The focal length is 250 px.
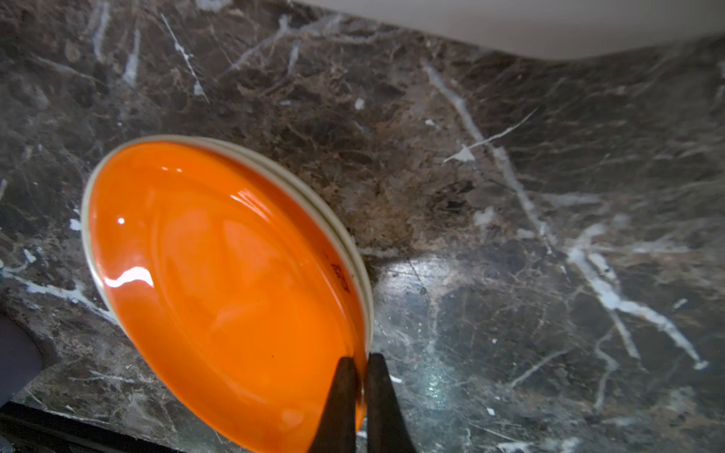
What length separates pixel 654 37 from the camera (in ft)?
0.258

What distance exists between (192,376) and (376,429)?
136mm

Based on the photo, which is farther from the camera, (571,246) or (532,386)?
(532,386)

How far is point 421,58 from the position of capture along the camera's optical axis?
0.304ft

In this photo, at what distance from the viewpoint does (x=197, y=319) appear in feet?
0.446

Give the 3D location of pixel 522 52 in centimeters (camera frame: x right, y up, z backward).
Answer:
(5.4, 5.5, -8.6)

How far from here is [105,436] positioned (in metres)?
0.265

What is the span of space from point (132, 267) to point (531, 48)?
0.633 feet

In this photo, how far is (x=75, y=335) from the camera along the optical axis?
0.672ft

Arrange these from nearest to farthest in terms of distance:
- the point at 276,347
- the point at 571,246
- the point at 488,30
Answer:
the point at 488,30 < the point at 571,246 < the point at 276,347

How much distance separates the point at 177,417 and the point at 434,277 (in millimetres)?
254

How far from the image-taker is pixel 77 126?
132 mm

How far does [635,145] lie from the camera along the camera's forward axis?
0.089m

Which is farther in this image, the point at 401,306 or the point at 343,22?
the point at 401,306

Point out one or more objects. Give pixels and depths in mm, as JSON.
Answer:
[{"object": "orange plate", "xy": [219, 282], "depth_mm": 123}]

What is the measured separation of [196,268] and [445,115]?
0.129m

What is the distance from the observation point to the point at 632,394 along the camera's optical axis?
0.407 feet

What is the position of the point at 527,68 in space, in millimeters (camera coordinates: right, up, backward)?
(57, 50, -87)
